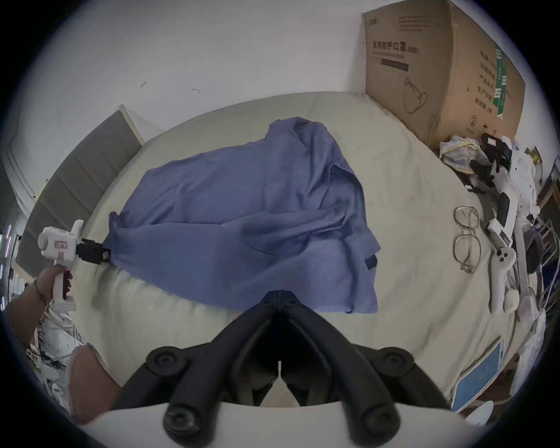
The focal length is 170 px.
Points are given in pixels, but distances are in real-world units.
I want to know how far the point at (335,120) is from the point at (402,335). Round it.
54 cm
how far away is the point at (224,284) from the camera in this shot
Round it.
19 cm
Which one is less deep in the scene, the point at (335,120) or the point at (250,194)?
the point at (250,194)
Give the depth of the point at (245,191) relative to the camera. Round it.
29 cm
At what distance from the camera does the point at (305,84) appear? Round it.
65 cm
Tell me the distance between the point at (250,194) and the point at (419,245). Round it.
28 cm
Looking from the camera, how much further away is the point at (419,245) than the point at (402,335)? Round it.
6 cm
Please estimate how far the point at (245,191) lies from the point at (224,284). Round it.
16 cm
